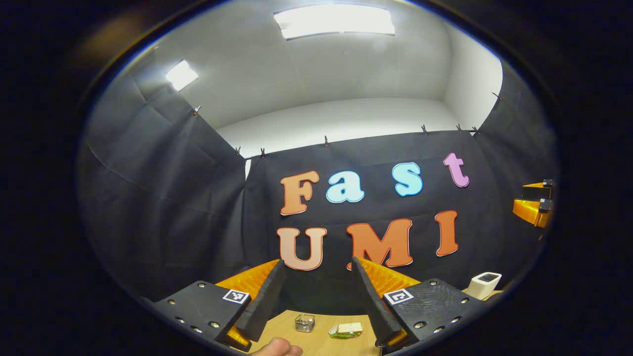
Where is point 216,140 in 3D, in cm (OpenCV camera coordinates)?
(-74.2, -32.9, 96.6)

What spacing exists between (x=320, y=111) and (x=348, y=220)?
6.698 ft

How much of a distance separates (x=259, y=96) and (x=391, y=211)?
8.434 feet

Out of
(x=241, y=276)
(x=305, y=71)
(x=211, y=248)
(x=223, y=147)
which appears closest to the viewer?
(x=241, y=276)

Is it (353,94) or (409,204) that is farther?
(353,94)

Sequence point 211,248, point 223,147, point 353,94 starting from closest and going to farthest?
point 211,248
point 223,147
point 353,94

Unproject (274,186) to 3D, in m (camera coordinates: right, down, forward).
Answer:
(-0.298, 0.058, 1.090)

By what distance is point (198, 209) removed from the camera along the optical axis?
2.221 ft

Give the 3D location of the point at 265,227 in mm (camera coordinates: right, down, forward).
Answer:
(-336, 356, 950)

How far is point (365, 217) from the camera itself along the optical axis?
79.4 centimetres

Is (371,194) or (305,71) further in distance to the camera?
(305,71)

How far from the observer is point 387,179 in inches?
33.83

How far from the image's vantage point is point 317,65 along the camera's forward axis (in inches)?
62.17

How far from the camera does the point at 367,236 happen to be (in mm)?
736

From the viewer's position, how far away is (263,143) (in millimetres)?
2287

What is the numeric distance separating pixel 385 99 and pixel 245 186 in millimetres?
2471

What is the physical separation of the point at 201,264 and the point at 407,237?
1.092m

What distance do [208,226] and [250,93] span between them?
7.620 ft

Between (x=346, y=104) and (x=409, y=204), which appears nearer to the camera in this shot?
(x=409, y=204)

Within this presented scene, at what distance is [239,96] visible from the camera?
2.010m

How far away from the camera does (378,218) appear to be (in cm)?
76.5

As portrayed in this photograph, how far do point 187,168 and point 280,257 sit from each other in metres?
0.798

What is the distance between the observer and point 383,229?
0.724 m
